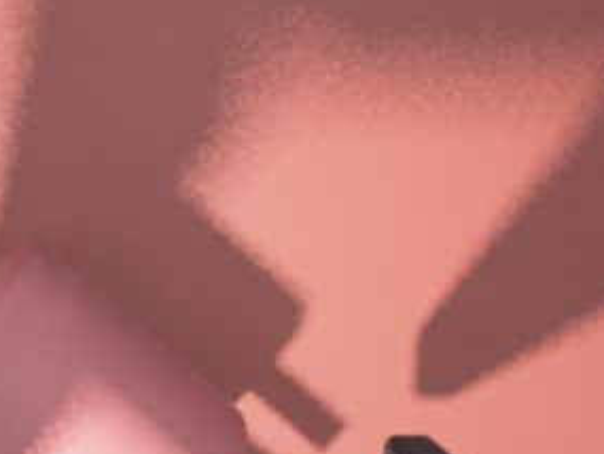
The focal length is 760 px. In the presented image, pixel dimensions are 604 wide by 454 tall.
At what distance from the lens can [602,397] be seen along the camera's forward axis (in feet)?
0.443

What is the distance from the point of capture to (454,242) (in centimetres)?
12.3

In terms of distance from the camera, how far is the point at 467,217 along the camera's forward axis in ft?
0.399

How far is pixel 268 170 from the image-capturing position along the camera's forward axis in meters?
0.115

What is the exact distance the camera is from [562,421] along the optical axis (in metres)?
0.136

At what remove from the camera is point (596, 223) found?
125 mm

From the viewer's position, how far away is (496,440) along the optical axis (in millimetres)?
135

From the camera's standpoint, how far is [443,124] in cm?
11.6
